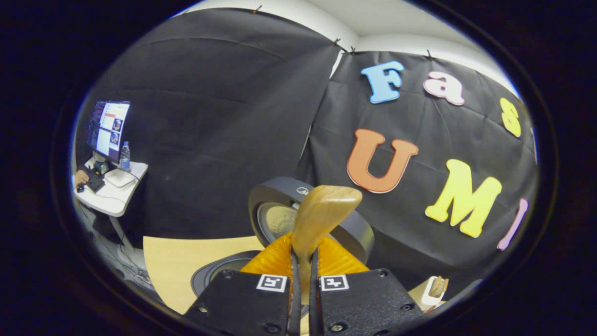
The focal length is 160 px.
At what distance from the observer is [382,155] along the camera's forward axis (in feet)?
2.197

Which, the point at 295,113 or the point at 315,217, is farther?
the point at 295,113

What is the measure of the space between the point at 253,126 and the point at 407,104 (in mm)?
875

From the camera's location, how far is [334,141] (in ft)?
2.749

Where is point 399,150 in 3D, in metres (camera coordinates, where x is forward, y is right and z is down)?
(0.621, 0.472, -0.096)

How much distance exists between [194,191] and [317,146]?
0.897 metres

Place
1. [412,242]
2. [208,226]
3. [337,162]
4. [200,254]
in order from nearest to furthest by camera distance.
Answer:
[200,254]
[412,242]
[337,162]
[208,226]

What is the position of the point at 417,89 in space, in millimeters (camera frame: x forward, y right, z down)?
(559, 644, -490)

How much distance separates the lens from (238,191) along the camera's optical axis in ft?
3.072

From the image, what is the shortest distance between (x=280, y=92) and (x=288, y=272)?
0.939 meters

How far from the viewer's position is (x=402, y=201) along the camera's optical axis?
0.570m

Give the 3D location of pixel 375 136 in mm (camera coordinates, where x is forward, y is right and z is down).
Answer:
(697, 381, -181)

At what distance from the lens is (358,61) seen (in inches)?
30.86

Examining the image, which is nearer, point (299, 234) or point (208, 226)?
point (299, 234)

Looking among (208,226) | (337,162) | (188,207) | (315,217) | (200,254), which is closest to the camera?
(315,217)

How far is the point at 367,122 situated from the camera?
2.417ft

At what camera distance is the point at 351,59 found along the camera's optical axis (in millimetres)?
814

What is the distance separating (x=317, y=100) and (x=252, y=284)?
0.978 meters

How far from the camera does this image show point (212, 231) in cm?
101.6

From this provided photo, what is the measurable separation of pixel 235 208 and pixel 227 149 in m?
0.442

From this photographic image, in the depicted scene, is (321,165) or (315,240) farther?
(321,165)

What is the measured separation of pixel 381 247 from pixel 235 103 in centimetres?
123.6

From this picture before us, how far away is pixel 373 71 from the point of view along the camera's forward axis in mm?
707
